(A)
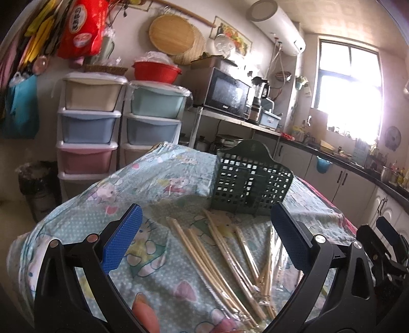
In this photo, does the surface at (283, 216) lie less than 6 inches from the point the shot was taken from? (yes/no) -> Yes
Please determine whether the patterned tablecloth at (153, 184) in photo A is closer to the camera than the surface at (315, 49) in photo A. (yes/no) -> Yes
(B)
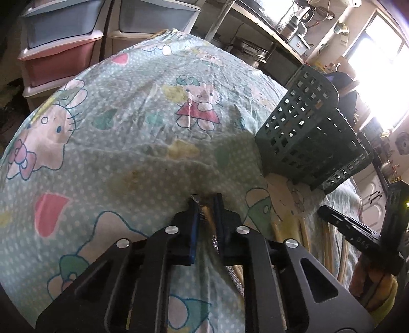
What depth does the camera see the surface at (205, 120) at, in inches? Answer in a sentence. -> From the viewpoint of this photo, the surface at (205, 120) is 6.8 inches away.
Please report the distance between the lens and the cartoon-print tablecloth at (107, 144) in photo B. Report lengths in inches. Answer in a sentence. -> The distance between the lens and the cartoon-print tablecloth at (107, 144) in photo B is 4.3 inches.
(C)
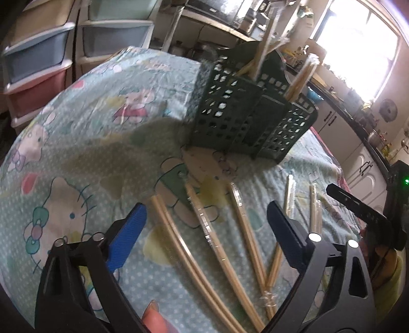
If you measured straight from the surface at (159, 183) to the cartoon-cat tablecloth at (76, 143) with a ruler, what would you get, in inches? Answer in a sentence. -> The distance separating the surface at (159, 183) and the cartoon-cat tablecloth at (76, 143) is roughly 4.6 inches.
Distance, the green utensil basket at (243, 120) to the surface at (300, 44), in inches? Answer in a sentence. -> The segment joining the green utensil basket at (243, 120) and the surface at (300, 44) has a length of 82.4 inches.
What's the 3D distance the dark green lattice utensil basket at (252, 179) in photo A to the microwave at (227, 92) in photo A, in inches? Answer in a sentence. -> Between the dark green lattice utensil basket at (252, 179) in photo A and the microwave at (227, 92) in photo A, the distance is 31.5 inches.
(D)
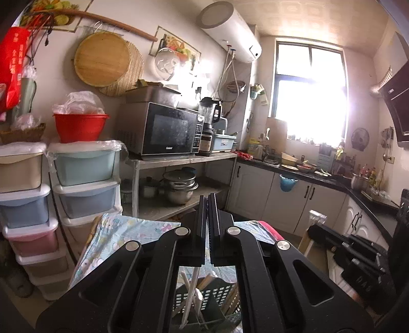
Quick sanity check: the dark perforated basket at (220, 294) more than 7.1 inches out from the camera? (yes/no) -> Yes
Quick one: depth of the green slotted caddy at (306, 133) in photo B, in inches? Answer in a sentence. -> The estimated depth of the green slotted caddy at (306, 133) in photo B from the camera is 4.7 inches.
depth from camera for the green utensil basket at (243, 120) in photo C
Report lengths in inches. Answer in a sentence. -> The green utensil basket at (243, 120) in photo C lies at roughly 7.2 inches from the camera.
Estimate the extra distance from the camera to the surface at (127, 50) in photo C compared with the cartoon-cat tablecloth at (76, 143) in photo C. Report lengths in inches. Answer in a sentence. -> The extra depth of the surface at (127, 50) in photo C over the cartoon-cat tablecloth at (76, 143) in photo C is 9.3 inches.
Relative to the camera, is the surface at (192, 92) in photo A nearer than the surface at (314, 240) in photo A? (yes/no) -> No
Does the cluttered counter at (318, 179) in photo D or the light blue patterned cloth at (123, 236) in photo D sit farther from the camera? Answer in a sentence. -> Between the cluttered counter at (318, 179) in photo D and the light blue patterned cloth at (123, 236) in photo D, the greater distance from the camera belongs to the cluttered counter.
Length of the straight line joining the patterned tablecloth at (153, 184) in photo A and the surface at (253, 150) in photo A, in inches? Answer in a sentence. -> As the crow flies, the patterned tablecloth at (153, 184) in photo A to the surface at (253, 150) in photo A is 10.2 inches.
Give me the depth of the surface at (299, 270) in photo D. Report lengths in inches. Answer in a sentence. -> The estimated depth of the surface at (299, 270) in photo D from the camera is 1.9 inches.
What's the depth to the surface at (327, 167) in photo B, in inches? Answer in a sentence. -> The distance between the camera and the surface at (327, 167) in photo B comes out to 6.5 inches.
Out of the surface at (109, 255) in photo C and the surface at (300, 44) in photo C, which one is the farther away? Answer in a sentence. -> Ranking the surface at (109, 255) in photo C and the surface at (300, 44) in photo C by depth, the farther comes out as the surface at (300, 44) in photo C.
